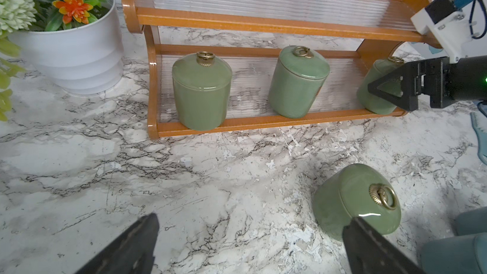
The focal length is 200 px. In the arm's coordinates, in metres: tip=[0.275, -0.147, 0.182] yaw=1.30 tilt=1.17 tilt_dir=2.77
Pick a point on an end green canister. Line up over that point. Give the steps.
End green canister: pixel (365, 95)
Spot straight below the gripper: (215, 260)
Gap right in the picture ≈ 0.247 m
Gap up in the picture ≈ 0.235 m
Picture right, in the arm's axes = (cos(yaw), sin(yaw)) = (cos(1.30), sin(1.30)) = (0.267, 0.964)
Picture up, in the arm's axes = (-sin(yaw), cos(yaw)) = (-0.964, 0.267)
Move = gap right × picture right + gap up × picture up = 0.247 × (0.267, 0.964) + 0.235 × (-0.964, 0.267) = (-0.161, 0.301) m
Goal = tip + move = (0.275, -0.147) + (-0.161, 0.301) = (0.114, 0.154) m
Length of the move = √((-0.161)² + 0.301²) = 0.341 m
Lined up already (within 0.02 m)? 0.341 ≥ 0.02, so no
